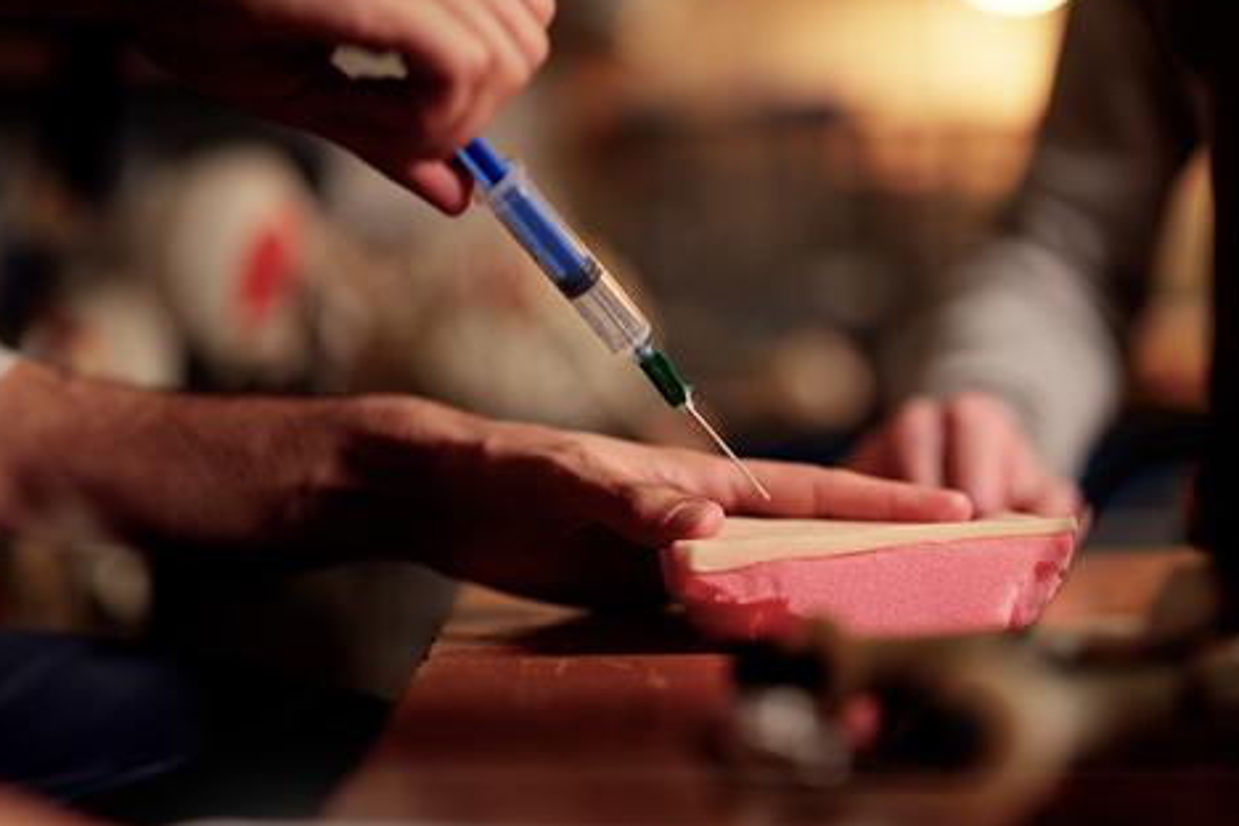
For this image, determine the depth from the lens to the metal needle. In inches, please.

Roughly 13.4 in.

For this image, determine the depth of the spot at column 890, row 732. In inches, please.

Roughly 8.8 in.

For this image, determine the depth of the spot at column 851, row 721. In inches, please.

Roughly 8.8 in.

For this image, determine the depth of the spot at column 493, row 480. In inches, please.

Roughly 12.4 in.

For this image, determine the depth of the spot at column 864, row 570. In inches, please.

Roughly 11.3 in.

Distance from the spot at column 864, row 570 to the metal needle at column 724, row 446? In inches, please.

Roughly 2.6 in.

